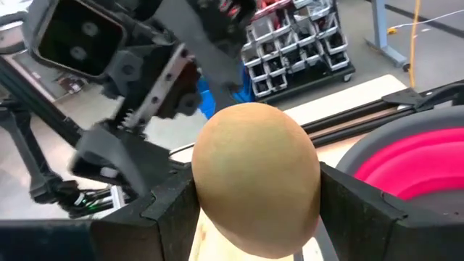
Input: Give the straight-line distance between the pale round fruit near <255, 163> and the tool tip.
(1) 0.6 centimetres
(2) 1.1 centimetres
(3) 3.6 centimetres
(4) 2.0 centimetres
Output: (3)
